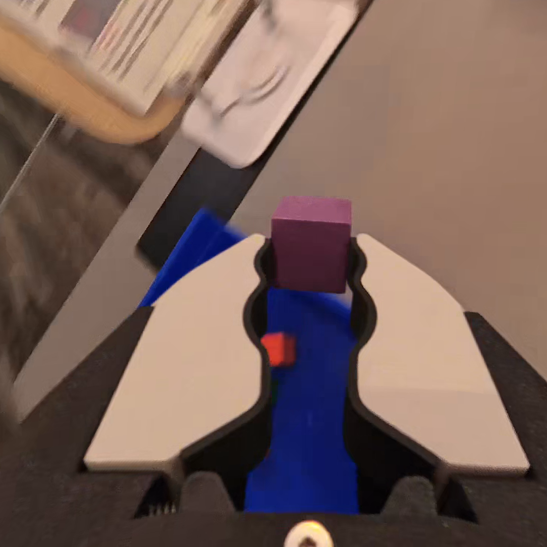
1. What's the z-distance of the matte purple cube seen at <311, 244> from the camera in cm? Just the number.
12.5
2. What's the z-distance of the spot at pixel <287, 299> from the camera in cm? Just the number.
40.3
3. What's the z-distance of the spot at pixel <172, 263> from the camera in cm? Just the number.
35.8
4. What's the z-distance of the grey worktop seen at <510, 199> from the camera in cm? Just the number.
31.1
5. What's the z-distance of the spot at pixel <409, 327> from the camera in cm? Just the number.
8.7
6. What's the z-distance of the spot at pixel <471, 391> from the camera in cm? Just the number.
7.2
